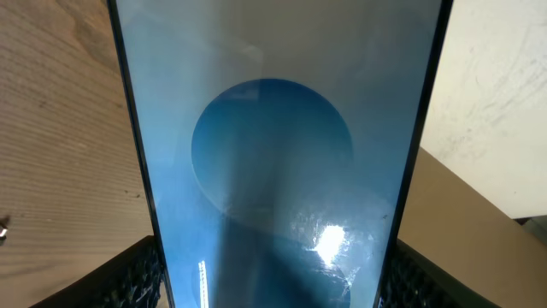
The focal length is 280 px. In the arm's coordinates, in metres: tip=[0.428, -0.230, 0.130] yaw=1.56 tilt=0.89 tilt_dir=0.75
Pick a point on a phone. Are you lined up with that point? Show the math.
Phone: at (278, 85)
Where the gripper would land, going straight down: (272, 252)
Offset right in the picture ≈ 0.020 m
Offset up in the picture ≈ 0.048 m
Picture right, in the arm's axes = (cos(yaw), sin(yaw)) = (cos(1.56), sin(1.56)) = (0.011, 1.000)
Picture up, in the arm's axes = (-sin(yaw), cos(yaw)) = (-1.000, 0.011)
Move = offset right × picture right + offset up × picture up = 0.020 × (0.011, 1.000) + 0.048 × (-1.000, 0.011) = (-0.048, 0.021) m
New position = tip + move = (0.428, -0.230) + (-0.048, 0.021) = (0.380, -0.209) m
Distance to move = √((-0.048)² + 0.021²) = 0.052 m
Lined up (within 0.02 m)? 0.052 ≥ 0.02, so no
